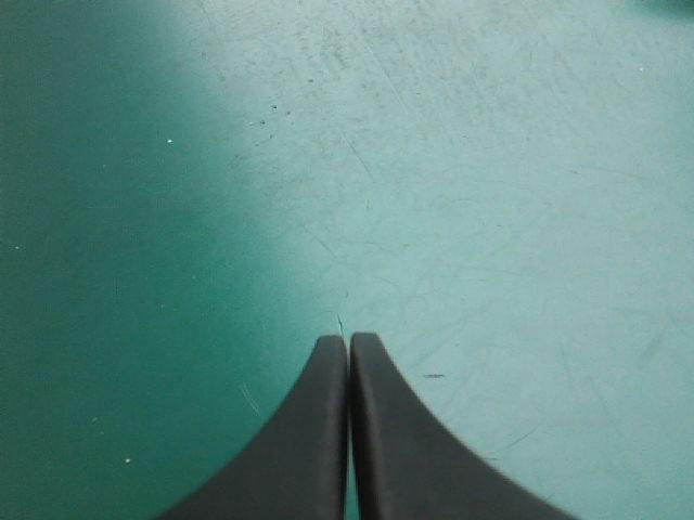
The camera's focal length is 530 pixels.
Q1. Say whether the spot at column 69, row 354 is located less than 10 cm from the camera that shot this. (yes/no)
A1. No.

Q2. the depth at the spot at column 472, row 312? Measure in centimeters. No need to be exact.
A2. 25

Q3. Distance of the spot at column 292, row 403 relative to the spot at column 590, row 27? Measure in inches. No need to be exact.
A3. 13

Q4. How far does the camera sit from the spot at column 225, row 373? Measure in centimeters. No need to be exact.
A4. 25

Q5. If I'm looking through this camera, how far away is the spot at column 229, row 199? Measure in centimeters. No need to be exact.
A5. 29

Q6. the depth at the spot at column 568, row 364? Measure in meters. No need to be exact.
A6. 0.24

